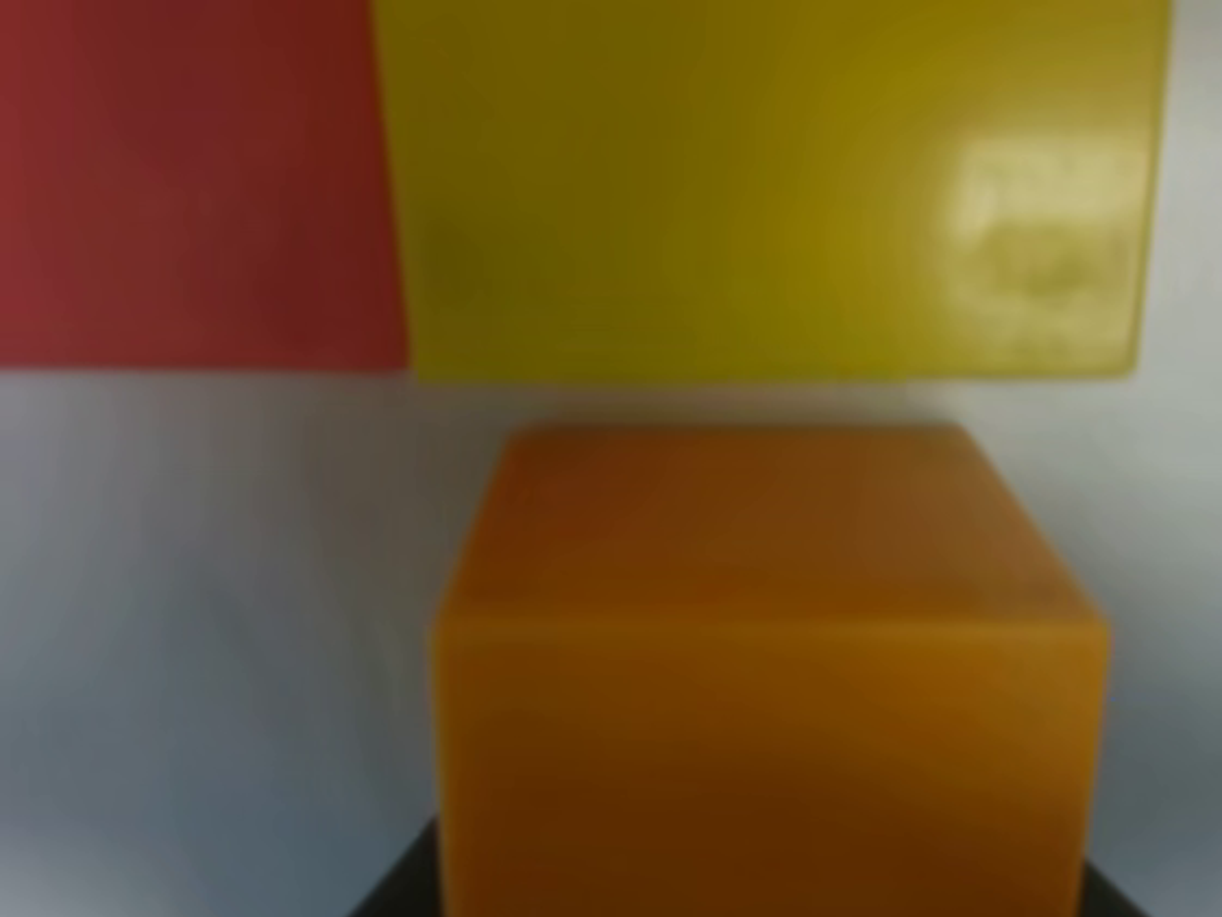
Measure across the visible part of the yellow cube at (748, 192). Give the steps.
Physical span ≈ 4.1 cm
Edges: (393, 192), (1153, 192)
Span in pixels = 1153 − 393 = 760 px
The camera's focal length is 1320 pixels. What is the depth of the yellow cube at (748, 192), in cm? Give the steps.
Distance = focal length × physical span ÷ span in pixels = 1320 × 4.1 ÷ 760 = 7.1 cm
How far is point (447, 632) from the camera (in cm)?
7.7
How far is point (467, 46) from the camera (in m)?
0.069
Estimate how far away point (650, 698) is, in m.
0.079
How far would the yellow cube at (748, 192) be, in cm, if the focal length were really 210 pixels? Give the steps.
Distance = focal length × physical span ÷ span in pixels = 210 × 4.1 ÷ 760 = 1.1 cm
